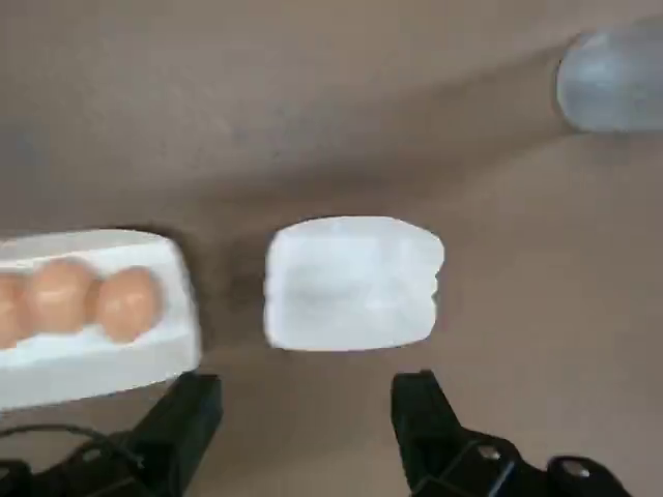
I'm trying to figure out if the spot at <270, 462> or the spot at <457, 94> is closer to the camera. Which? the spot at <457, 94>
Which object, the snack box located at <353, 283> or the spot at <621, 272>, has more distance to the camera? the spot at <621, 272>
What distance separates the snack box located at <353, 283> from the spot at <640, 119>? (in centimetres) 25.9 centimetres
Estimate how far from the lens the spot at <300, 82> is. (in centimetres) 30.6 centimetres
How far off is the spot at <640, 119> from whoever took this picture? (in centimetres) 30.9 centimetres
